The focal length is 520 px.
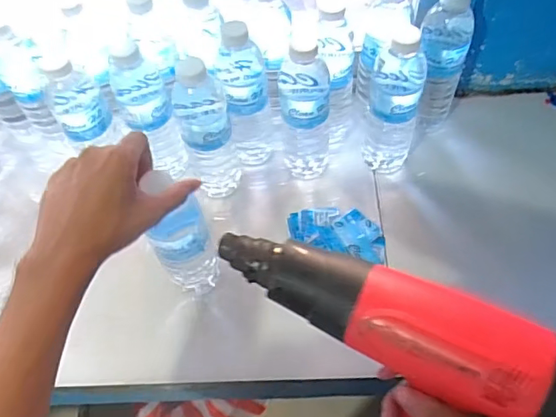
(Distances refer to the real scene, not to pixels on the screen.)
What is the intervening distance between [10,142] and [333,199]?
1.604ft

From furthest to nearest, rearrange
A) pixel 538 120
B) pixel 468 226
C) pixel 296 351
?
pixel 538 120
pixel 468 226
pixel 296 351

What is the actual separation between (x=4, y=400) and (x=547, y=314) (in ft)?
1.847

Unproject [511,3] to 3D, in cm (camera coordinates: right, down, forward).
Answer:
(29.6, -26.1, 66.1)

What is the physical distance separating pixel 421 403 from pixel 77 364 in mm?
406

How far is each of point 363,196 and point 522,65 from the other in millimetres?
303

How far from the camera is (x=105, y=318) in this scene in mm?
637

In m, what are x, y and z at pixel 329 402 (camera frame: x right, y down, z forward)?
(0.133, 0.499, 1.339)

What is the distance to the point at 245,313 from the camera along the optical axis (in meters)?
0.593

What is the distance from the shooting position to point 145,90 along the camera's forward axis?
61.5cm

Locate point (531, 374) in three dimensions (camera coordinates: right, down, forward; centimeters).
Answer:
(16.5, 10.8, 33.8)

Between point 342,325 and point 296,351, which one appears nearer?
point 342,325

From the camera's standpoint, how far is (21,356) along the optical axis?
1.131 feet

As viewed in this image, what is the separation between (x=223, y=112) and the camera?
587 millimetres

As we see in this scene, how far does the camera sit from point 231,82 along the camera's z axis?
61.2 centimetres

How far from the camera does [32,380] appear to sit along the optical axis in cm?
35.0

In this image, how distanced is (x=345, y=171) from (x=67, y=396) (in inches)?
17.53

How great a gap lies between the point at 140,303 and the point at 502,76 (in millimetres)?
598

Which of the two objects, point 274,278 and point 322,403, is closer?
point 274,278

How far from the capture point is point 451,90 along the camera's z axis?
70.3cm

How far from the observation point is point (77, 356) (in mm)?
609

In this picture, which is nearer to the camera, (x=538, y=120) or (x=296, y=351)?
(x=296, y=351)

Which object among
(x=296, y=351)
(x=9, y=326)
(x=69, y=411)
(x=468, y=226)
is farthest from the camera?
(x=69, y=411)
